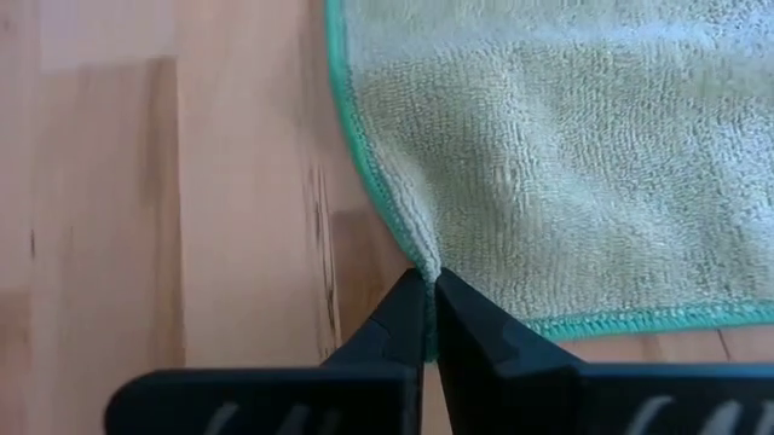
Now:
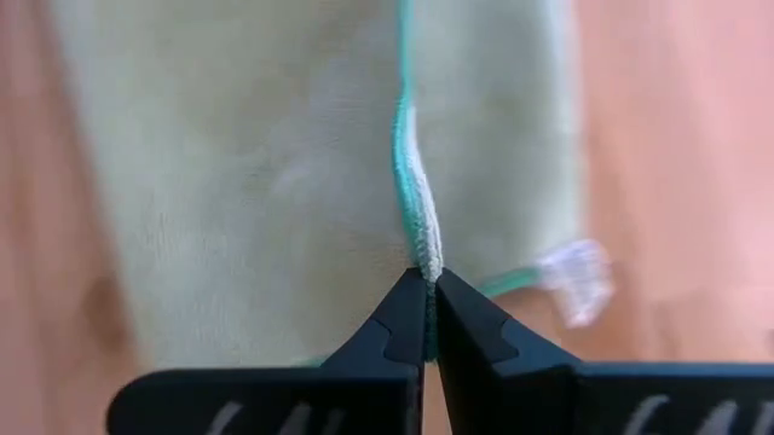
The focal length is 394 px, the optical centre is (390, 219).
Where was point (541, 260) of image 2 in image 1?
out of view
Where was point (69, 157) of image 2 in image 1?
out of view
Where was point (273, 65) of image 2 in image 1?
out of view
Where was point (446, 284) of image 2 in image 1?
on the gripper
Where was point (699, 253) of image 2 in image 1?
out of view
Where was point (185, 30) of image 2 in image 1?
out of view
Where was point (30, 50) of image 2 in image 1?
out of view
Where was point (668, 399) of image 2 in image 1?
on the gripper
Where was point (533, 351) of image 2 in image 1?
on the gripper
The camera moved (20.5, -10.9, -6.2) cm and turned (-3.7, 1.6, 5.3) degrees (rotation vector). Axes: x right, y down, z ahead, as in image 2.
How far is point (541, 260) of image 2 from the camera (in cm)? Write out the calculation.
Match in image 1: out of view, so can't triangulate
Depth ~ 17.1 cm
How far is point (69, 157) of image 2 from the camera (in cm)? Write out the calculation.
Match in image 1: out of view, so can't triangulate
Depth ~ 17.8 cm
